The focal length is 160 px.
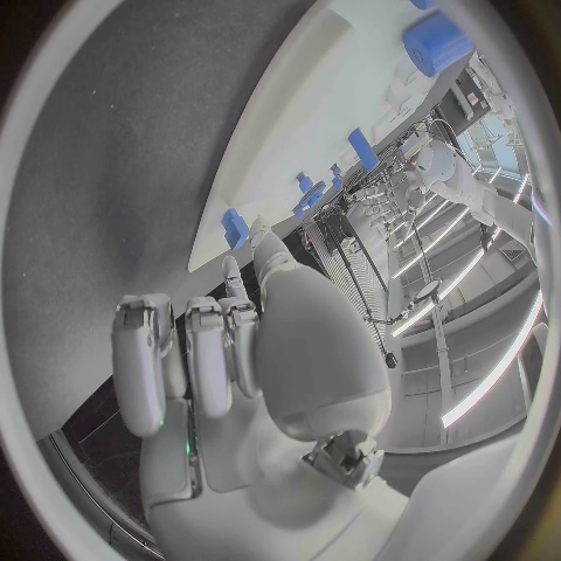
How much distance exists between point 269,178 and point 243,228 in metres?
0.046

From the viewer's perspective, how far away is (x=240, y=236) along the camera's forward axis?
13.7 centimetres

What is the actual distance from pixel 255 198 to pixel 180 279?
0.500ft

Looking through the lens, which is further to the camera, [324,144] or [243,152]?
[324,144]

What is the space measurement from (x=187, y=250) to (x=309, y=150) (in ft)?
0.472

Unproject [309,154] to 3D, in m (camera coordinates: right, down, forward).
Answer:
(0.029, -0.086, 0.116)

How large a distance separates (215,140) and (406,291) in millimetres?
5172

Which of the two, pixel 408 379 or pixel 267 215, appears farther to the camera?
pixel 408 379

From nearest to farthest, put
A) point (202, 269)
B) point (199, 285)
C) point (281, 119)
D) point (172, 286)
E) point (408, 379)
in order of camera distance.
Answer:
1. point (281, 119)
2. point (172, 286)
3. point (202, 269)
4. point (199, 285)
5. point (408, 379)

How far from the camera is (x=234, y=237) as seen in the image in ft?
0.459

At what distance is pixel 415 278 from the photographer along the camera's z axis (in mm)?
3403

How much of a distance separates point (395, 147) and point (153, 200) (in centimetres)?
80.5

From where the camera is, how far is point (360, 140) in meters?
0.125

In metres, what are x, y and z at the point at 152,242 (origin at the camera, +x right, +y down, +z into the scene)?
(-0.095, -0.023, 0.098)

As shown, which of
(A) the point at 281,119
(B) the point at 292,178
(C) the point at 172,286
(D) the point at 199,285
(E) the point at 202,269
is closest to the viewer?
(A) the point at 281,119

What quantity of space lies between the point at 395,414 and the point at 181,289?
3055 millimetres

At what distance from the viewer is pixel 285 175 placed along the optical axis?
126 millimetres

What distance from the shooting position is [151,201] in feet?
0.233

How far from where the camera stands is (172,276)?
171 millimetres

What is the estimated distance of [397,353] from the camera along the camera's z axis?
2292 mm

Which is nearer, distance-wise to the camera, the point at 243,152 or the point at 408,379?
the point at 243,152

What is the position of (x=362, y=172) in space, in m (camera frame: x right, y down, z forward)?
(0.367, -0.365, 0.543)

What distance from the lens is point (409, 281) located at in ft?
11.683
